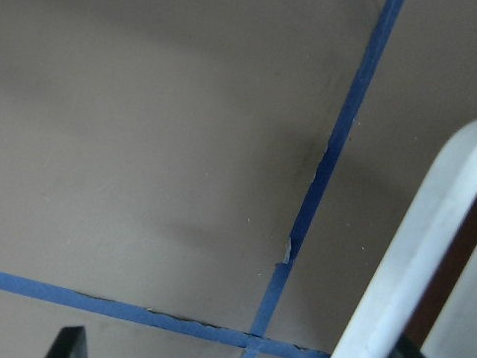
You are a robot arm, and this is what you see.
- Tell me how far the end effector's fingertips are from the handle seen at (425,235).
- around 0.077 m
